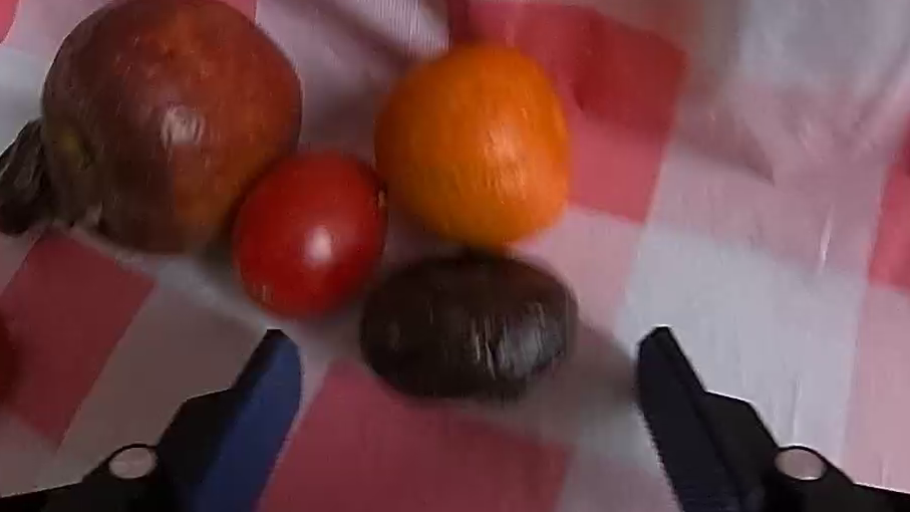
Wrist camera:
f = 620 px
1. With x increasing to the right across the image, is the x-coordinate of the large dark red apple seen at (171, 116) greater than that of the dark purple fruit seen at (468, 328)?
no
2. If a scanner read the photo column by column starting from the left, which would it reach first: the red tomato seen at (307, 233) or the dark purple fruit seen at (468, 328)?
the red tomato
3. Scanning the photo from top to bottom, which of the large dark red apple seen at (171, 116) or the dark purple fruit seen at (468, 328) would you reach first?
the large dark red apple
